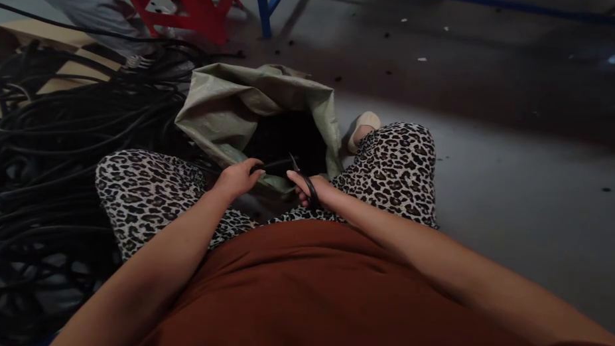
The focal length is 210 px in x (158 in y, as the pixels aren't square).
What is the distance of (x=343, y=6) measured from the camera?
91.3 centimetres

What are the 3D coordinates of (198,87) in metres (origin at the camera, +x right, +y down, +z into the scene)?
(-0.249, -0.260, 0.423)

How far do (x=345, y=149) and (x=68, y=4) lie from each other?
1060 millimetres

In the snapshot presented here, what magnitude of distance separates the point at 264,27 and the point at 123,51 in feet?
1.95

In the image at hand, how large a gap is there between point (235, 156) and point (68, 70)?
84.7 centimetres

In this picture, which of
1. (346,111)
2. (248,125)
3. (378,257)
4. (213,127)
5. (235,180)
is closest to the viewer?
(378,257)

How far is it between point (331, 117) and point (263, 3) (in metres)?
0.76

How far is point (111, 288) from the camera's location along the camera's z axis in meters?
0.22

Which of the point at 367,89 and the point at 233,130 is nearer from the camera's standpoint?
the point at 233,130

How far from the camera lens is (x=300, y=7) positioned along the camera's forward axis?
0.90 metres

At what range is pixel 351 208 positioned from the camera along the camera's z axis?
355 millimetres

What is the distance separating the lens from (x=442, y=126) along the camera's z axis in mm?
901

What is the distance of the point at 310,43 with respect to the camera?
88.1 centimetres

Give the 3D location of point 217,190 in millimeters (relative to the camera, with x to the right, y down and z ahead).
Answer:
(-162, 41, 374)

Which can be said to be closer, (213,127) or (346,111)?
(213,127)

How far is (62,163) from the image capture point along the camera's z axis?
1.749 ft

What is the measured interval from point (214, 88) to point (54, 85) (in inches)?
29.63

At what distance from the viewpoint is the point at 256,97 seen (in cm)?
48.0

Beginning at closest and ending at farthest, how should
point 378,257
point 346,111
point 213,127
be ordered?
point 378,257 → point 213,127 → point 346,111

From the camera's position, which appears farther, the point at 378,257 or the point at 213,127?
the point at 213,127

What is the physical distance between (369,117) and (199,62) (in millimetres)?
808

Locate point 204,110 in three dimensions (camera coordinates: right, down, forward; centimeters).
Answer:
(-24.5, -19.7, 45.3)

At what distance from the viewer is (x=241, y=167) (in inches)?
16.00
